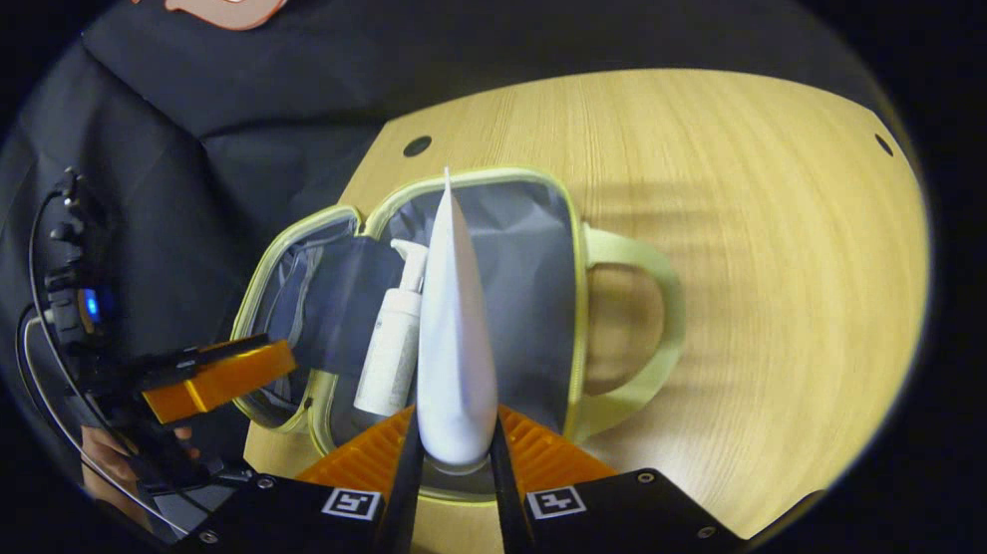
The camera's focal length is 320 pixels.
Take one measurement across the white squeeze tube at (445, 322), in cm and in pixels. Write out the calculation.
Actual span ≈ 2.5 cm
Edge pixels: (421, 322), (486, 322)
Span in the image = 486 - 421 = 65 px
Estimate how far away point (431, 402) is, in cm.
11.3
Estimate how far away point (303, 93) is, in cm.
46.0
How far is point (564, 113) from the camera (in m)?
0.364
